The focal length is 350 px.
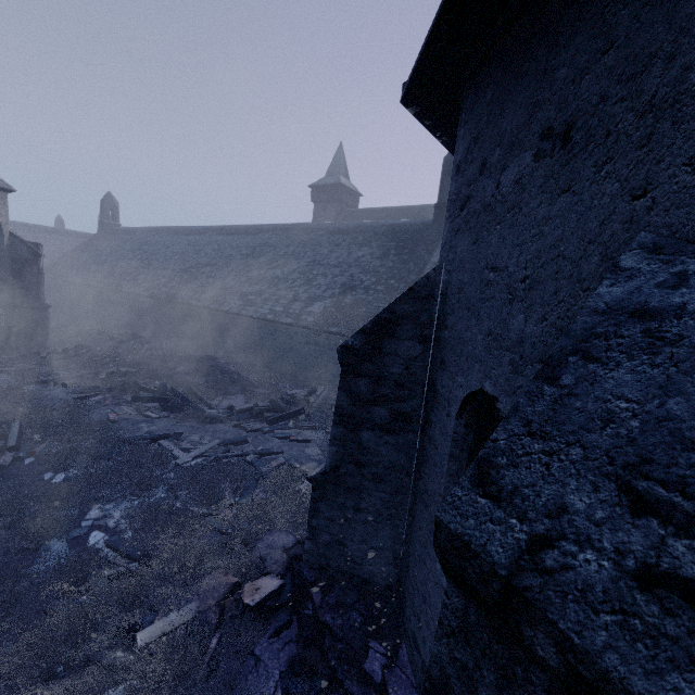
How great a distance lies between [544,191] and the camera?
239cm

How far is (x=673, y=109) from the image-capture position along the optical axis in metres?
1.53

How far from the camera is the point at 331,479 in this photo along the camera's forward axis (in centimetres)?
476

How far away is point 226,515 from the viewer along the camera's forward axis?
6809mm

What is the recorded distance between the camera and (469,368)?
329cm

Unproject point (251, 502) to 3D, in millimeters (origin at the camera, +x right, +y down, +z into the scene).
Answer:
(-1921, 3093, 6945)

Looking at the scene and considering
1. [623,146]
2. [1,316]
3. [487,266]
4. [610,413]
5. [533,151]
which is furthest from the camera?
[1,316]

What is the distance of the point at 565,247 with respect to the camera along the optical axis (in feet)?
7.02

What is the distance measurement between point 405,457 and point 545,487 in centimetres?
350

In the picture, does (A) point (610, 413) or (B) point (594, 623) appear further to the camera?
(A) point (610, 413)

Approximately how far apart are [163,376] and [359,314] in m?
8.68

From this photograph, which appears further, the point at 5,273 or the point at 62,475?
the point at 5,273

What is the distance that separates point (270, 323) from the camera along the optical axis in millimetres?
18281

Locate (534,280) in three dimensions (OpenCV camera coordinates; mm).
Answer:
(1300, -464, 2412)

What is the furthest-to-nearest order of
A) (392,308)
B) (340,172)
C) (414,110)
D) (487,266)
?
1. (340,172)
2. (414,110)
3. (392,308)
4. (487,266)

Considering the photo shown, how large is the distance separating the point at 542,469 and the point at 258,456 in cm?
919

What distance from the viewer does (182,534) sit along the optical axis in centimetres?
600

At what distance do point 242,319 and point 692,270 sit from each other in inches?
772

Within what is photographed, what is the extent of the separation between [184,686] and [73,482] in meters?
5.04

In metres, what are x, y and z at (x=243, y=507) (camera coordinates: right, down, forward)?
(-2.01, 3.11, 6.75)

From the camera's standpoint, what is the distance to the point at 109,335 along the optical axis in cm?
2119

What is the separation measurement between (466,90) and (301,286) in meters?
15.7

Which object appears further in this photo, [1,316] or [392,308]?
[1,316]
